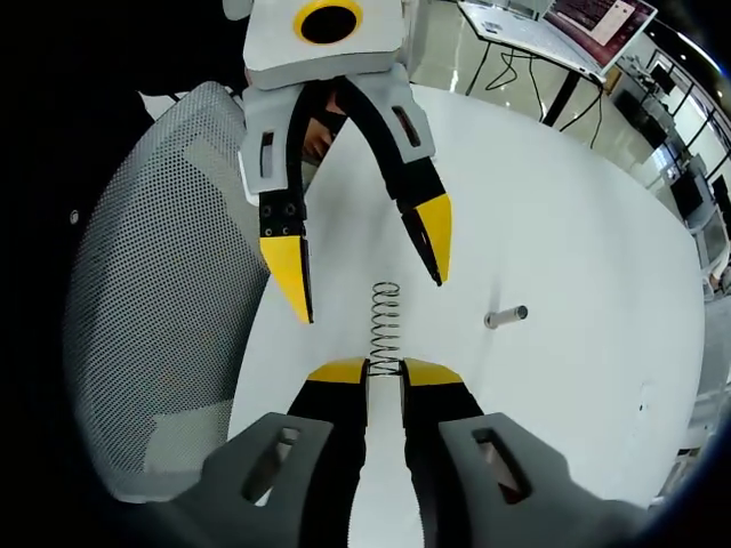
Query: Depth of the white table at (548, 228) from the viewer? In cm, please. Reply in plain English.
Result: Relative to the camera, the white table at (548, 228) sits at a depth of 25 centimetres.
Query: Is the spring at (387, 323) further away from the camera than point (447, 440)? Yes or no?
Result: yes
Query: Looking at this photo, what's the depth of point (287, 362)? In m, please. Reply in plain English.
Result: The camera is separated from point (287, 362) by 0.20 metres.
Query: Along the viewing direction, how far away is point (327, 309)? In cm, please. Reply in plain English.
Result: The distance from the camera to point (327, 309) is 22 centimetres.
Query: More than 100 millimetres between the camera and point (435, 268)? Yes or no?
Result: yes
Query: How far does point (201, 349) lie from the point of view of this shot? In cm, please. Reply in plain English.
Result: The camera sees point (201, 349) at a depth of 18 centimetres.
